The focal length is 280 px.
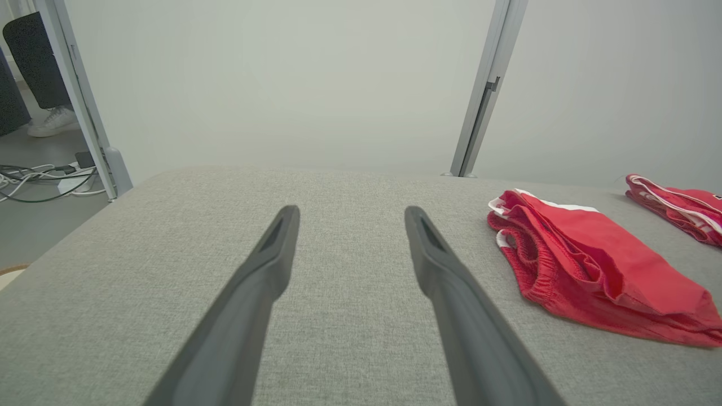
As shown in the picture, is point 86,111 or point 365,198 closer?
point 365,198

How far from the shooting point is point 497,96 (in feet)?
2.245

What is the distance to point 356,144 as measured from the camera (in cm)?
75.2

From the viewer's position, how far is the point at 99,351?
0.630 ft

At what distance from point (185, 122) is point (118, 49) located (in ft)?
0.704

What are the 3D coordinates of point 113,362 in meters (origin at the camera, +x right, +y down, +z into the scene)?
(-0.174, 0.119, 0.187)

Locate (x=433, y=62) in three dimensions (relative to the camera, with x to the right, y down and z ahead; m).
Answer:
(0.176, -0.311, 0.644)

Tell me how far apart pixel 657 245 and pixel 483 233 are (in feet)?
0.773

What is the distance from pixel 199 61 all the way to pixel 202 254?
1.890 ft

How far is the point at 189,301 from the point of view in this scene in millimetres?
232

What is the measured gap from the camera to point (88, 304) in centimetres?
22.4

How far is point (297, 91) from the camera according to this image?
2.245 ft

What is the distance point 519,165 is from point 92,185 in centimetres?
156.0

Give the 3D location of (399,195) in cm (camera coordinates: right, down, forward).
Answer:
(5.9, 0.0, 40.1)

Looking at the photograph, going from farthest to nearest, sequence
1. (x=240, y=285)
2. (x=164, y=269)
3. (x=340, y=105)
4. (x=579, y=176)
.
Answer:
(x=579, y=176), (x=340, y=105), (x=164, y=269), (x=240, y=285)

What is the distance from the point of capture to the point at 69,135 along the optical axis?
1466 millimetres

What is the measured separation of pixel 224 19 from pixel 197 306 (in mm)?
637

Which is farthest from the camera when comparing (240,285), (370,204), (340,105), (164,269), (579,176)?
(579,176)

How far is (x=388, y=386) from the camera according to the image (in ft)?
0.613

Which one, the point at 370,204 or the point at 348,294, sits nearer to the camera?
the point at 348,294

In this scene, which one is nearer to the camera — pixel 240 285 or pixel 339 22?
pixel 240 285

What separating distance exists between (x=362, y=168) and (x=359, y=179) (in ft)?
1.134

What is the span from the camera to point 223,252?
282 mm
